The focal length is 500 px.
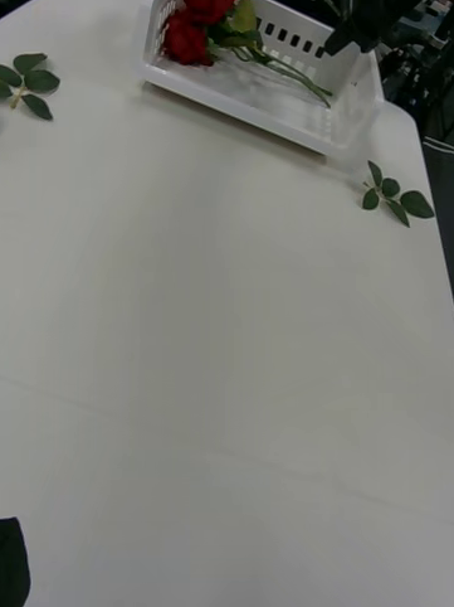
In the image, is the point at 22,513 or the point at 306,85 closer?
the point at 22,513

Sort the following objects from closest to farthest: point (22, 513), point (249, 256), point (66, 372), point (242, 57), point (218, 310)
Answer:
point (22, 513) → point (66, 372) → point (218, 310) → point (249, 256) → point (242, 57)

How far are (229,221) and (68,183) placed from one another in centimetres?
18.8

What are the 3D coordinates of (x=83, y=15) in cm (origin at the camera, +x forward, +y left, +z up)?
(80.3, 23.6, 47.5)

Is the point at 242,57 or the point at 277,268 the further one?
the point at 242,57

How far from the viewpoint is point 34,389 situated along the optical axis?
1.280ft

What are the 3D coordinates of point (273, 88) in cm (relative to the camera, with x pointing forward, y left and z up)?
(85.7, -8.2, 38.0)

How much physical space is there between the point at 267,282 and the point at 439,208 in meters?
2.22

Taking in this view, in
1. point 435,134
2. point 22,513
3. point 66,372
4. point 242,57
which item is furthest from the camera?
point 435,134

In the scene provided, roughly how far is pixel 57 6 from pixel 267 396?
2.384 ft

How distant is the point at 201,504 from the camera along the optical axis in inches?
14.88

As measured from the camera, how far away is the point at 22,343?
41.0cm

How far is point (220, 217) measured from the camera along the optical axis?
595 mm

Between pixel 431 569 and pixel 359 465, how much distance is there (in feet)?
0.32

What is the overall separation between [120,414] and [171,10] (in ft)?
2.17

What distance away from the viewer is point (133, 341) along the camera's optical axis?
0.45m

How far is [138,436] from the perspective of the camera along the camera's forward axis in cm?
39.5

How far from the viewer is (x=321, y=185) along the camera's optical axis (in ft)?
2.37

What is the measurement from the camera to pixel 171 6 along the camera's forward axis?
0.76 m

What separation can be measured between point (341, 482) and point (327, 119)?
654 millimetres

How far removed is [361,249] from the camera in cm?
65.6

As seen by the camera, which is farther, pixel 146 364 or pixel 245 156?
pixel 245 156

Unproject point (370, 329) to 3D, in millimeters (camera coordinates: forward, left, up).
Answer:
(565, -166, -30)
